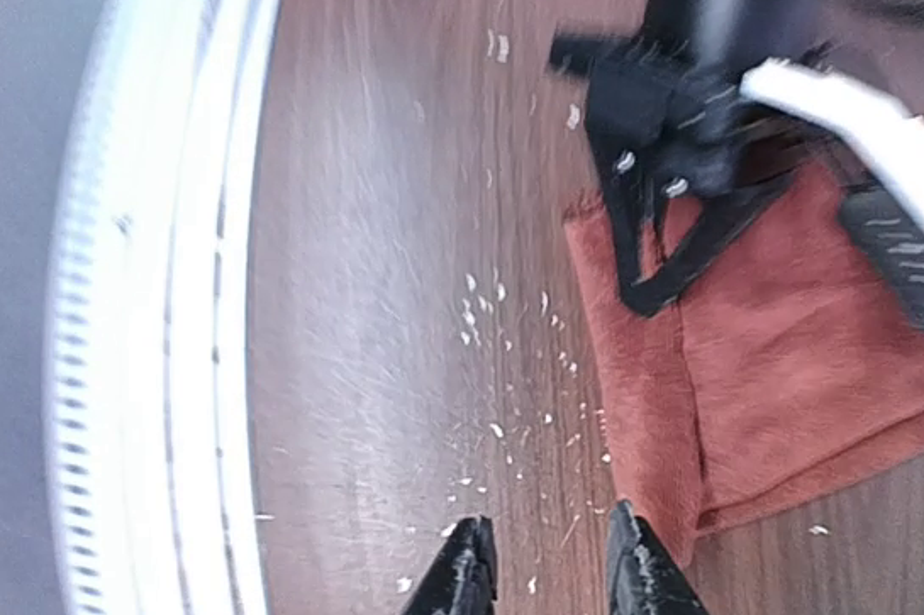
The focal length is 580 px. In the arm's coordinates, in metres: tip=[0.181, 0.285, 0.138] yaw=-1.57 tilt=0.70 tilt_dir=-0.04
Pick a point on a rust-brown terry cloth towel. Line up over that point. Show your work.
Rust-brown terry cloth towel: at (779, 387)
Spot straight below the gripper: (541, 465)
Gap right in the image ≈ 0.095 m
Gap up in the image ≈ 0.028 m
Image right, in the arm's axes = (cos(yaw), sin(yaw)) = (cos(-1.57), sin(-1.57)) = (0.001, -1.000)
Image up, in the arm's axes = (-sin(yaw), cos(yaw)) = (1.000, 0.001)
Move = gap right · image right + gap up · image up = 0.095 · (0.001, -1.000) + 0.028 · (1.000, 0.001) = (0.028, -0.095) m
New position = tip + move = (0.181, 0.285) + (0.028, -0.095) = (0.209, 0.190) m
Length of the move = √(0.028² + (-0.095)²) = 0.099 m
Lined up before moving (within 0.02 m)? 0.099 ≥ 0.02, so no
